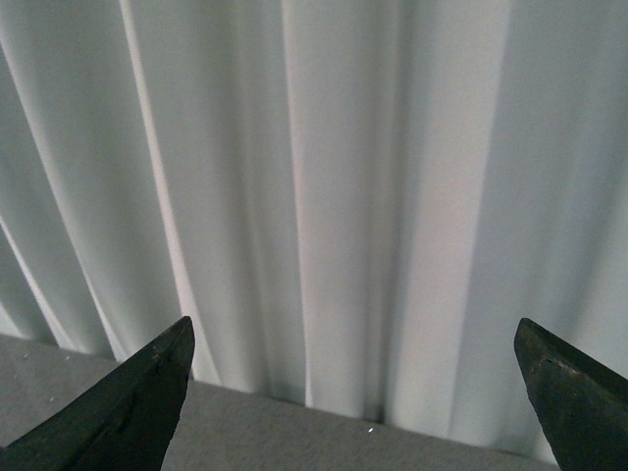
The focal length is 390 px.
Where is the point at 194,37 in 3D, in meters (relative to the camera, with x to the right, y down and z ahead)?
(-0.114, -0.193, 0.368)

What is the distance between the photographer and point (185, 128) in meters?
0.41

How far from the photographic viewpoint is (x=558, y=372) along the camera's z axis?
0.268 feet

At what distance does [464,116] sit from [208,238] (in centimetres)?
31.1

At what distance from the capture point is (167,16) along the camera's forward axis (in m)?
0.35

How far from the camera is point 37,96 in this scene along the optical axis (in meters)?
0.43

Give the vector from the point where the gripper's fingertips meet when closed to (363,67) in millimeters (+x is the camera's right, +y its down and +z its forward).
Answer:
(35, -173, 236)

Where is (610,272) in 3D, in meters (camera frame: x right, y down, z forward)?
(0.280, 0.030, 0.366)

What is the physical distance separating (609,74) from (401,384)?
1.309 ft

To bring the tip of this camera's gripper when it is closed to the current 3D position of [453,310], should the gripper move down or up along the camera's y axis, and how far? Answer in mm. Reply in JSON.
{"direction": "down", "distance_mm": 51}

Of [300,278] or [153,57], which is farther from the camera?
[300,278]

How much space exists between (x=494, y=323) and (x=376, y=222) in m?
0.16

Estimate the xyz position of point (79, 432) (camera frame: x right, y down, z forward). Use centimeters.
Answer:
(-3.8, 3.1, 6.3)

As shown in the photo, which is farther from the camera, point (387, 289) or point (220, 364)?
point (220, 364)

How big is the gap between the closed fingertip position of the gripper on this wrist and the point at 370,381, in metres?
0.48

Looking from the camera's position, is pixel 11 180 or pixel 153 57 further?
pixel 11 180

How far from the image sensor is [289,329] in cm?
57.5

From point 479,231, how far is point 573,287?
5.30 inches

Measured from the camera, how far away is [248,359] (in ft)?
1.91

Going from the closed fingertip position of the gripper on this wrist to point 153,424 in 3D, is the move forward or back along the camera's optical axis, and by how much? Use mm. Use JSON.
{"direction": "back", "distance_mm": 20}

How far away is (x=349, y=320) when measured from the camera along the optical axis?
47.5 centimetres

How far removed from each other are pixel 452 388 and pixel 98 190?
0.50 m

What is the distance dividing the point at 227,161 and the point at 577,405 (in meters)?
0.41

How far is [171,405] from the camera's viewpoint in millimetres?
87

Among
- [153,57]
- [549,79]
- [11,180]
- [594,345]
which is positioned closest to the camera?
[549,79]

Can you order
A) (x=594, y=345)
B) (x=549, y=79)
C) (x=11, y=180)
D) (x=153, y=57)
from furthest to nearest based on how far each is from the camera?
(x=11, y=180), (x=594, y=345), (x=153, y=57), (x=549, y=79)

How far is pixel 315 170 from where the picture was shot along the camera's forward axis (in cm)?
38.0
